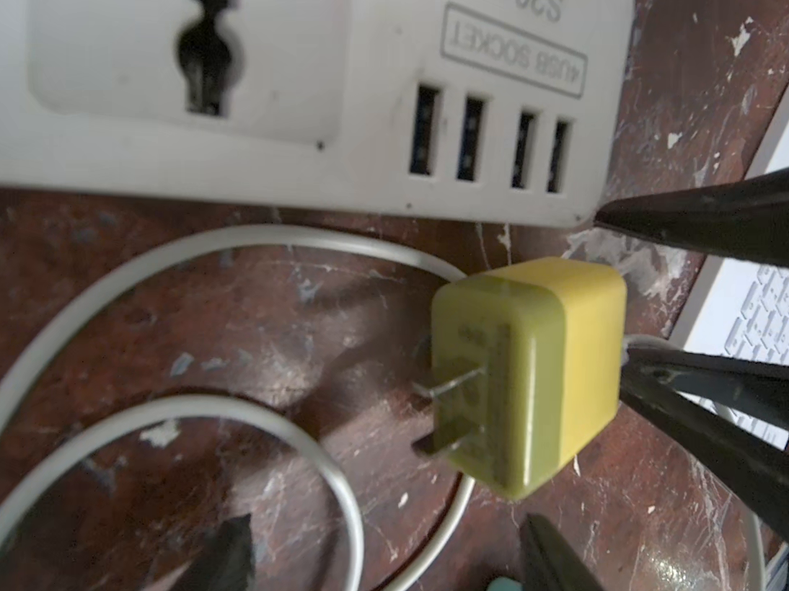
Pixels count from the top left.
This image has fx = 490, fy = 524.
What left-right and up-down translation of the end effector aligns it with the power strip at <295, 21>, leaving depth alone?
left by 1.1 centimetres, up by 8.6 centimetres
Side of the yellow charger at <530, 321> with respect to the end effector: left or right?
right
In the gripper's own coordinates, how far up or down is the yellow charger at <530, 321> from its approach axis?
up by 3.7 centimetres
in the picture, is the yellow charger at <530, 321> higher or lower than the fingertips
higher
